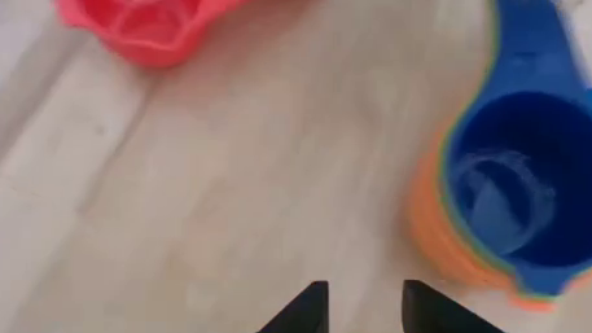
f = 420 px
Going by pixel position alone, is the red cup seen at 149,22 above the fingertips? Yes.
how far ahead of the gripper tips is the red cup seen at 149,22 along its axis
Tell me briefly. Still 5.5 inches.
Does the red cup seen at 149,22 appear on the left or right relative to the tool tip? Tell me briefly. Easy: left.
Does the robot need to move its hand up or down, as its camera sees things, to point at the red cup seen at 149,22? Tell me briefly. Needs to go up.
